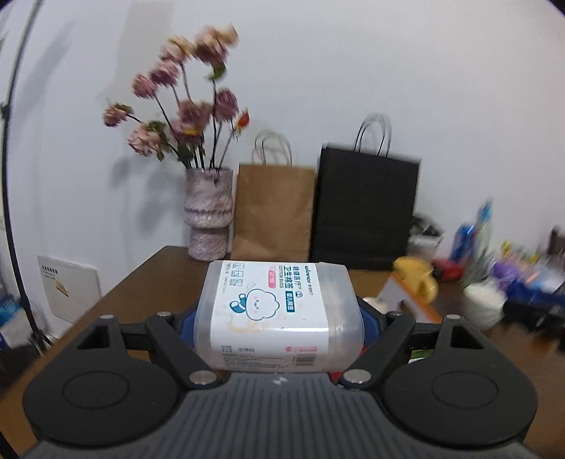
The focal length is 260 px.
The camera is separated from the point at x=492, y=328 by 16.6 inches.
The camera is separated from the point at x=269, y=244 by 27.0 inches.
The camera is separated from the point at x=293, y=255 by 26.7 inches.
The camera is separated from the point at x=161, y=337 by 3.1 inches.
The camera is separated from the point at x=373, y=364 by 2.5 inches.
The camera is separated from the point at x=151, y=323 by 3.4 inches.
